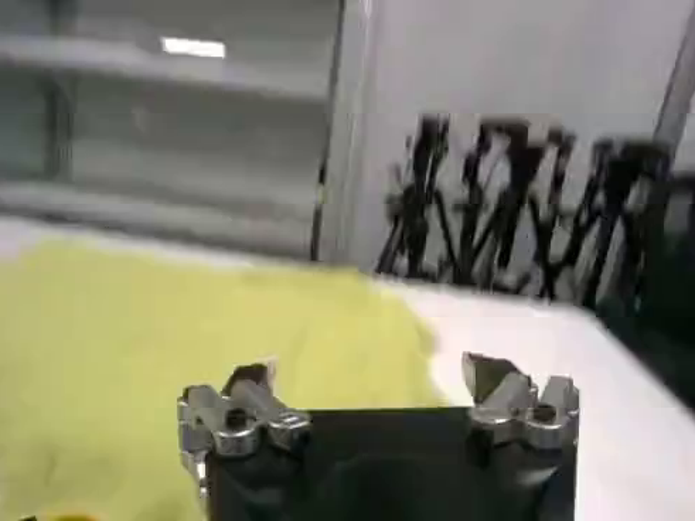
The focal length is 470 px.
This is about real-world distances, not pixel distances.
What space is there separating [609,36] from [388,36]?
0.719 meters

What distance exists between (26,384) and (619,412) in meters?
0.503

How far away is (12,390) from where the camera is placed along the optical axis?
356mm

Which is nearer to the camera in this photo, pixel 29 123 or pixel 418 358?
pixel 418 358

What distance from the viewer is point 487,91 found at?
5.147ft

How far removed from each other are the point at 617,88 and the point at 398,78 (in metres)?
0.742

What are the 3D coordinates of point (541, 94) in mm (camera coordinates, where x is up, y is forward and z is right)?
(561, 1565, 656)

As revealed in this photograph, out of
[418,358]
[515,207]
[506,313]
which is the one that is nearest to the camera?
[418,358]

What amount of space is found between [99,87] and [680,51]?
6.119 ft

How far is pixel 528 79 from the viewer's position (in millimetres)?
1554

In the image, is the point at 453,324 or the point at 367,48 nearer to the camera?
the point at 453,324

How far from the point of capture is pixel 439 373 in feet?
1.469

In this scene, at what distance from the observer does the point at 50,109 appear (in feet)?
4.954

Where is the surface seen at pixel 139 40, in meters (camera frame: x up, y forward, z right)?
(0.649, 1.408, -0.614)

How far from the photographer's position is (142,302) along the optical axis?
505 mm

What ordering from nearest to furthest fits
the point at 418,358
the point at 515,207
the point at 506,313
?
1. the point at 418,358
2. the point at 506,313
3. the point at 515,207

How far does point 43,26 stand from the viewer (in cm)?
138.8

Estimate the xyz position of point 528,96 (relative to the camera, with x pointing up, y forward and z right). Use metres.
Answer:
(0.552, 1.570, 0.614)

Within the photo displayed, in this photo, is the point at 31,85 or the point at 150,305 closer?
the point at 150,305

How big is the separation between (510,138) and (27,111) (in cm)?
141.7

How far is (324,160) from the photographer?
1.049 m

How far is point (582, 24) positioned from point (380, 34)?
2.147 ft

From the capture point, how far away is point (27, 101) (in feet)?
4.718
